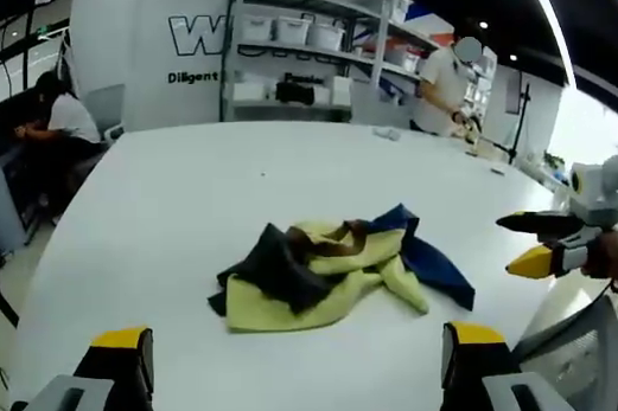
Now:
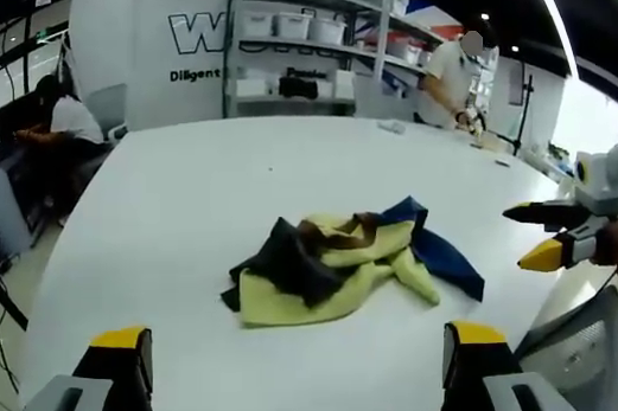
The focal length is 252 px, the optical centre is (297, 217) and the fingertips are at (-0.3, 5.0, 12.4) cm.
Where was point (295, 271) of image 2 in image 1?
[283, 278]
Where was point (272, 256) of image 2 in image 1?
[259, 262]
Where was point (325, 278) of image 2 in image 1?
[312, 286]
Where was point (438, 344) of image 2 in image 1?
[433, 347]
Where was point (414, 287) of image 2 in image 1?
[403, 295]
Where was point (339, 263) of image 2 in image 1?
[327, 270]
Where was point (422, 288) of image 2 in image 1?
[411, 297]
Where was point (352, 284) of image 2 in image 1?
[340, 292]
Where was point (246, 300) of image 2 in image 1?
[233, 305]
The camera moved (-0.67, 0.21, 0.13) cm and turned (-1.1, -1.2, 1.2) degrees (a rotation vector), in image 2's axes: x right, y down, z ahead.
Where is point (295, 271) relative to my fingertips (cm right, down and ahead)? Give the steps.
Match in image 1: (283, 278)
Lens distortion: small
Corrected for the turn = (283, 278) rotated by (1.1, 1.2, -1.2) degrees = (290, 273)
Disparity in x = 290 − 295 = -5 px, too small to triangulate
Estimated depth ≈ 28.3 cm
Right of the camera ≈ -0.2 cm
Down from the camera ≈ 6.3 cm
From the fingertips = (right, down, depth) − fingertips = (-0.2, 6.3, 28.3) − (-0.3, 5.0, 12.4) = (0.1, 1.3, 15.9) cm
Between the fingers? no
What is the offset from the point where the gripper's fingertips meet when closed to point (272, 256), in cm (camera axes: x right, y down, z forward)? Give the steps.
Match in image 1: (259, 262)
Lens distortion: small
Corrected for the turn = (259, 262) rotated by (1.1, 1.2, -1.2) degrees = (265, 258)
Disparity in x = 265 − 272 = -7 px, too small to triangulate
Estimated depth ≈ 29.4 cm
Right of the camera ≈ -3.0 cm
Down from the camera ≈ 4.7 cm
From the fingertips = (right, down, depth) − fingertips = (-3.0, 4.7, 29.4) − (-0.3, 5.0, 12.4) = (-2.7, -0.3, 17.0) cm
Between the fingers? no
